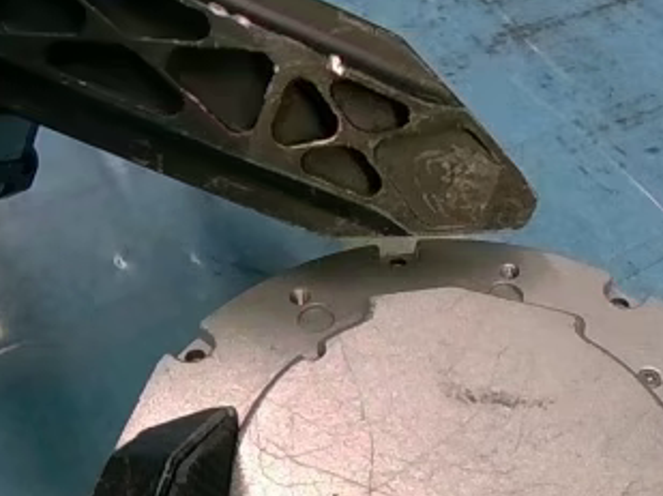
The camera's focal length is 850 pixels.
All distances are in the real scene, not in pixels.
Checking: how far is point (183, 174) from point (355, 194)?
roughly 2.2 centimetres
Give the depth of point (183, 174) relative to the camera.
roughly 10.9 centimetres
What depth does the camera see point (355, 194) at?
roughly 10.9 centimetres
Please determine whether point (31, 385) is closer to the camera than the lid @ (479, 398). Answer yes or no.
no
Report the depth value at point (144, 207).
roughly 19.6 centimetres
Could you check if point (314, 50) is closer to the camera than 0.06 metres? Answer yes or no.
no
